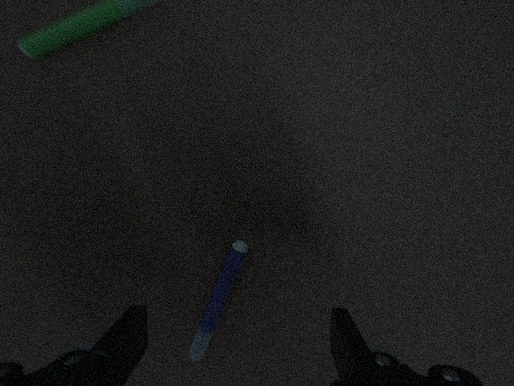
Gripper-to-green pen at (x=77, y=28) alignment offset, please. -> Jog 5.6 inches left and 7.6 inches up.
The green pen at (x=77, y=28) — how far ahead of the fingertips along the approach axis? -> About 4.4 inches.
